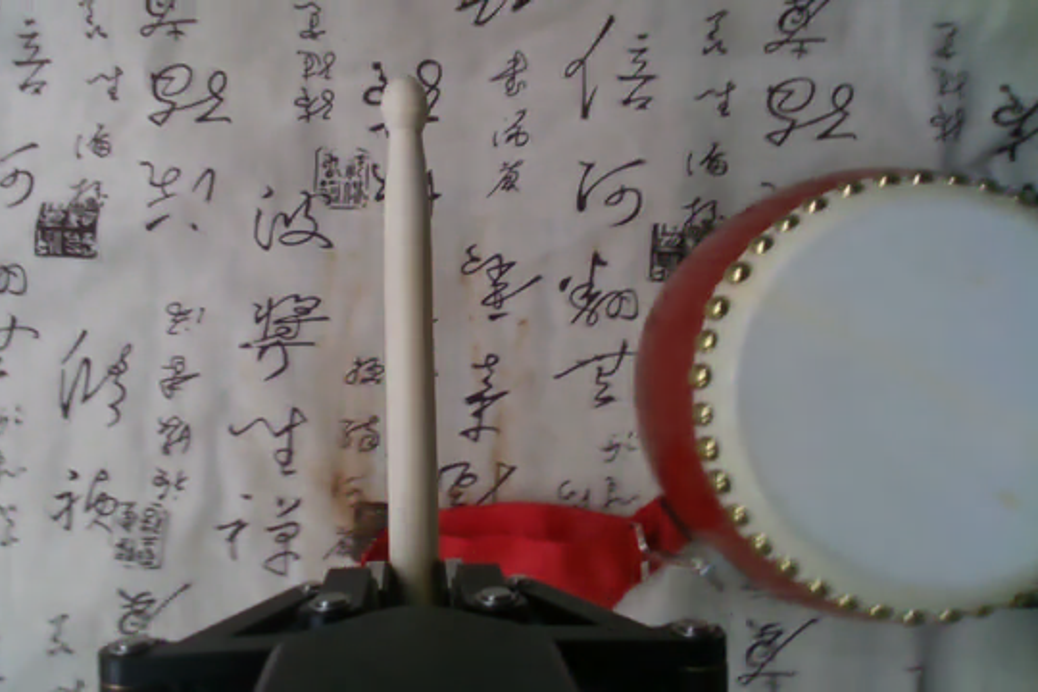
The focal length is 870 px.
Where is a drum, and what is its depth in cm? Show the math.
Location: (839, 348)
Edge pixels: (837, 175), (837, 612)
Size in the image = 612 - 175 = 437 px
Physical size ≈ 16.0 cm
Depth = focal length × physical size / size in the image = 870 × 16.0 / 437 = 31.9 cm
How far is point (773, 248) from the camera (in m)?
0.316
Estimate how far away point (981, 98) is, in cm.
41.6
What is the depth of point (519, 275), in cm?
43.0
